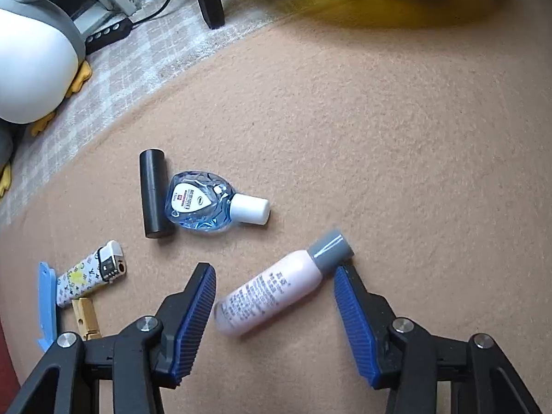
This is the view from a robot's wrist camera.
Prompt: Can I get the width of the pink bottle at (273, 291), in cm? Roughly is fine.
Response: about 2 centimetres

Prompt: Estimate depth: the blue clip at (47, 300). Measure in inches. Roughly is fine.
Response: about 6 inches

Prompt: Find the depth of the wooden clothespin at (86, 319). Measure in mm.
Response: about 151 millimetres

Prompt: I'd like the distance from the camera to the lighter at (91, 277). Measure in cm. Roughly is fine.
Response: about 15 centimetres

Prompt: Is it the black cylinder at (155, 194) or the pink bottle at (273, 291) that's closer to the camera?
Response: the pink bottle

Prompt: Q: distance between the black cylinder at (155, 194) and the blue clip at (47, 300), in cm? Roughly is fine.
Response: about 14 centimetres

